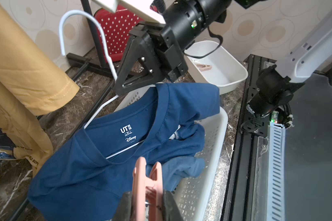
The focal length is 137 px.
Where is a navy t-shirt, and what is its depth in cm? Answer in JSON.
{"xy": [88, 173], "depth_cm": 25.7}
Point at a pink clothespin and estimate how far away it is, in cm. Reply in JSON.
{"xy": [146, 178], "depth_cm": 9.8}
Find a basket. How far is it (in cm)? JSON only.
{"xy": [209, 159], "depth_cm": 29.8}
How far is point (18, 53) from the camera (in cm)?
13.9
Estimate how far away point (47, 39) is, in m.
0.539
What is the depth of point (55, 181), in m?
0.243
